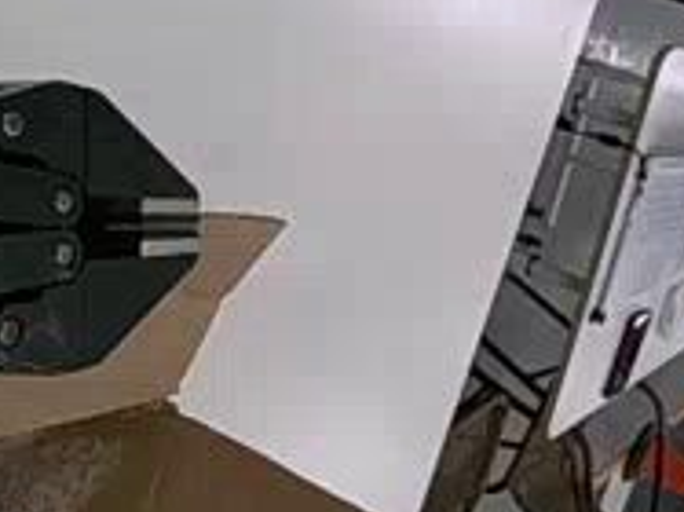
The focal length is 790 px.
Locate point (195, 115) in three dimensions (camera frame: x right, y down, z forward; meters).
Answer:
(-0.057, -0.057, 0.339)

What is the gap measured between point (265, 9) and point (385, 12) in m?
0.07

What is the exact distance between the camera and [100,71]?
0.30m

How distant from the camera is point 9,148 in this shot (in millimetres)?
145

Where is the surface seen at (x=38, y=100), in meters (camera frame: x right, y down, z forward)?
(-0.051, -0.027, 0.149)

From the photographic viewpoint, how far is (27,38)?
11.22 inches

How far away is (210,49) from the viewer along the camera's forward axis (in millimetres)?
331

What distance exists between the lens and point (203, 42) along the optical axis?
32.8 cm

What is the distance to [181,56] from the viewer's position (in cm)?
32.4

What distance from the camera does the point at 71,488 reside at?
1.094ft

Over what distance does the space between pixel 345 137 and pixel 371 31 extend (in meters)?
0.05

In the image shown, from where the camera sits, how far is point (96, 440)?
0.33 metres

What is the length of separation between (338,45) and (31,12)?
0.452 feet

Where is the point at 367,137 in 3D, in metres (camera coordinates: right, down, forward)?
(0.015, -0.062, 0.418)

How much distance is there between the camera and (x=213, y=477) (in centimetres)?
31.1
